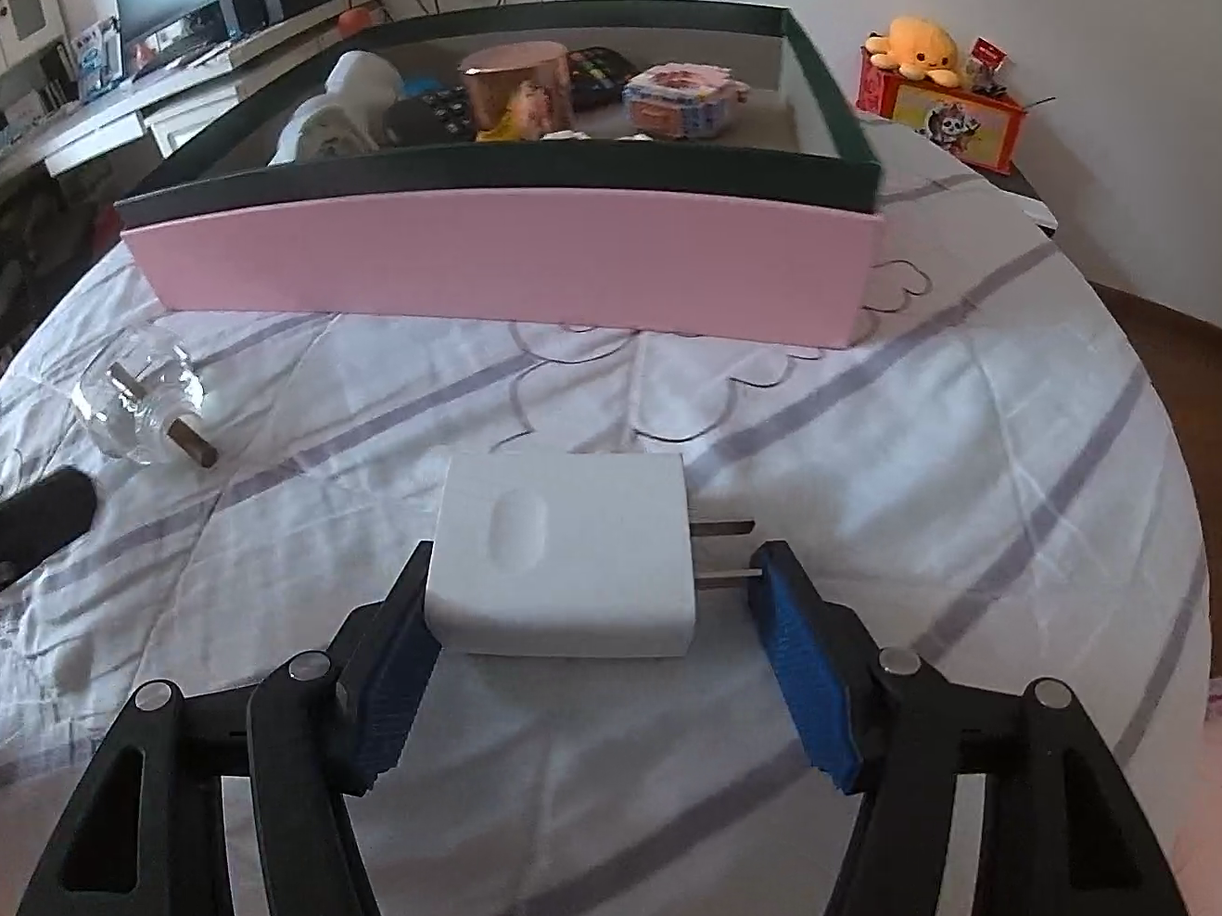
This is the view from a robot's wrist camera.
Suppose the image is a map with north at the bottom. Is the yellow plush north of the white charger? no
If the yellow plush and the white charger were each laid flat in a case, which would need the shorter case, the white charger or the yellow plush? the white charger
Suppose a gap were cut just big enough for the white charger to drop through. Could the yellow plush be dropped through it? no
If the yellow plush were moved slightly leftward in the frame, would it get farther from the white charger in the image? no
Would moving the gripper rightward in the image take it from the white charger toward the yellow plush? yes
If the camera focused exactly on the yellow plush, would the white charger be blurred because it lies behind the focus or in front of the focus? in front of the focus
